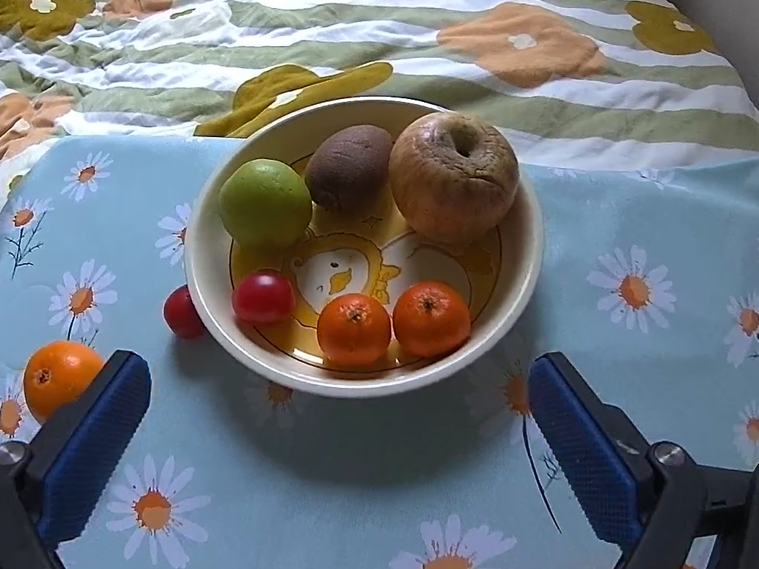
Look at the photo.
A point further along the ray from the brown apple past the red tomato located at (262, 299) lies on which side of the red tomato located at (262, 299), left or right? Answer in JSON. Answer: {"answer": "left"}
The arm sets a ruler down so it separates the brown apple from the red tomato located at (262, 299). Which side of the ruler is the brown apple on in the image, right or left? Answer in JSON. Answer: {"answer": "right"}
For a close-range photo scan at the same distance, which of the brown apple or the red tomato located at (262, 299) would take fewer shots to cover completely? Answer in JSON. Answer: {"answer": "the red tomato"}
